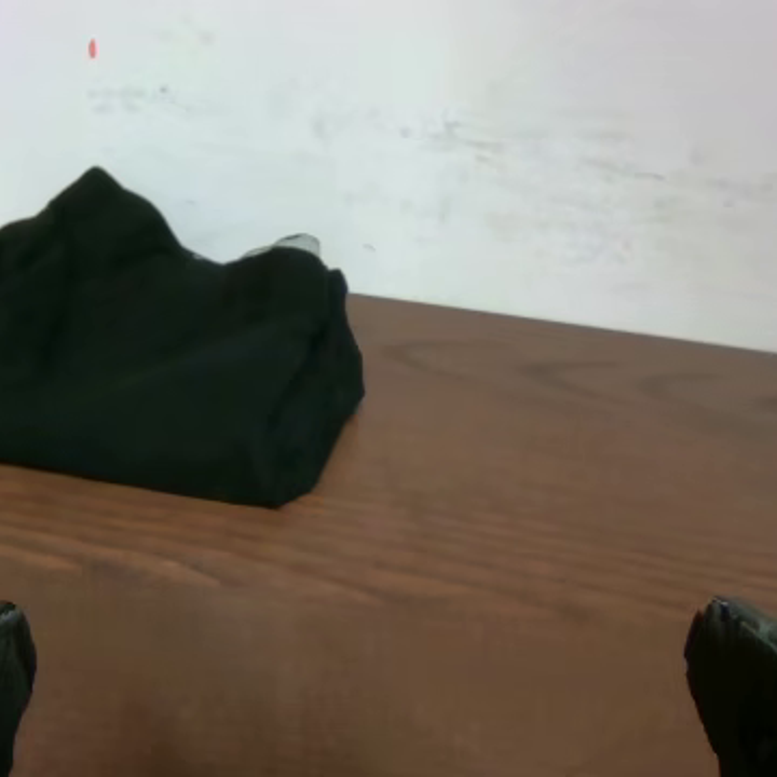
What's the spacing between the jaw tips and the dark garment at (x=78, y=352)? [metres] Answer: 0.365 m
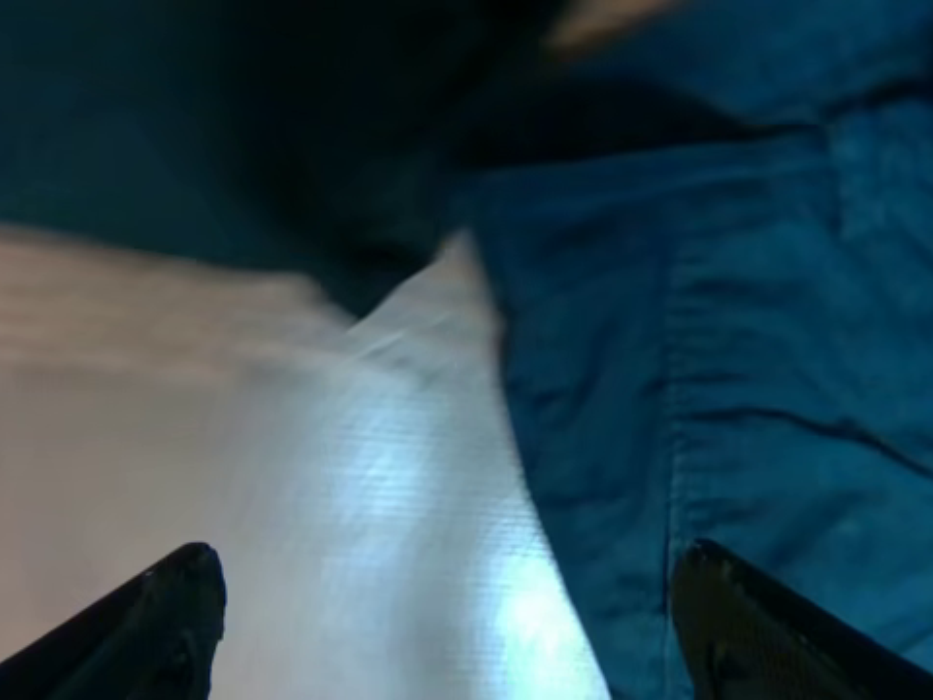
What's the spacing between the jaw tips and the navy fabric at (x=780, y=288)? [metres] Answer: 0.168 m
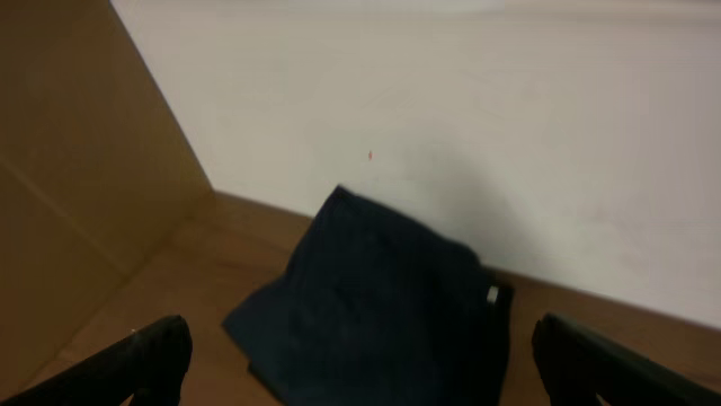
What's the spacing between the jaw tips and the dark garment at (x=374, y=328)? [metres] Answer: 0.351 m
